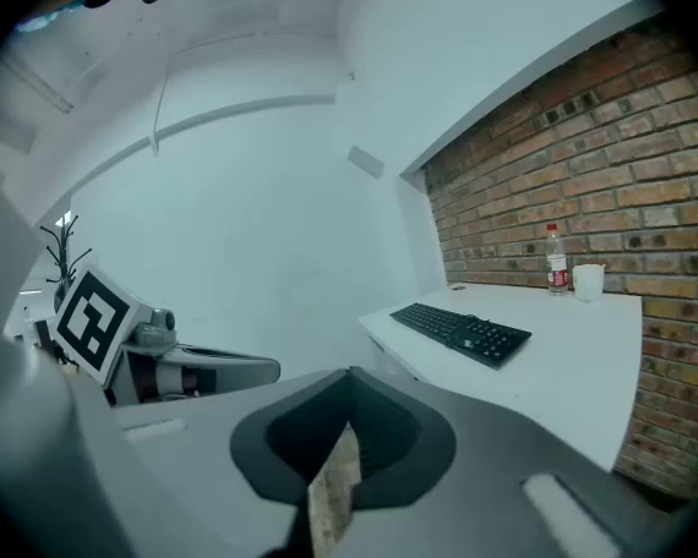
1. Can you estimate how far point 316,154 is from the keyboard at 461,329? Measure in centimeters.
around 114 cm
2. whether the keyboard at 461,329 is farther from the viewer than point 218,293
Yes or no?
no
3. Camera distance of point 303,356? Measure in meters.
around 1.00 m
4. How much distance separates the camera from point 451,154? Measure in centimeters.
around 73 cm
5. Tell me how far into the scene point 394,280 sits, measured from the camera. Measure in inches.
around 42 in
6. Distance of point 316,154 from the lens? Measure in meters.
around 0.98 m
